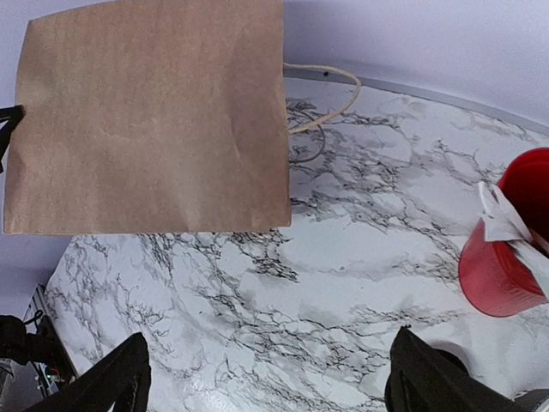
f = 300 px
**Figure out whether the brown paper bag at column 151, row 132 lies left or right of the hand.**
left

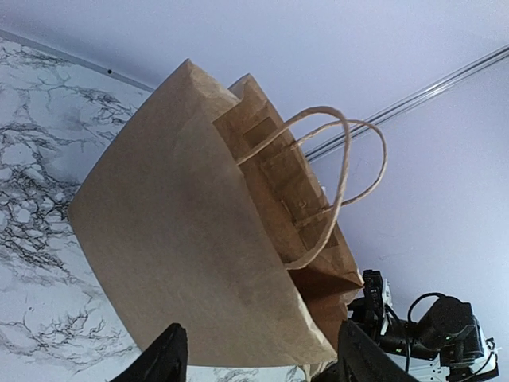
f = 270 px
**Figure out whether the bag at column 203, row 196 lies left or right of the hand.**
left

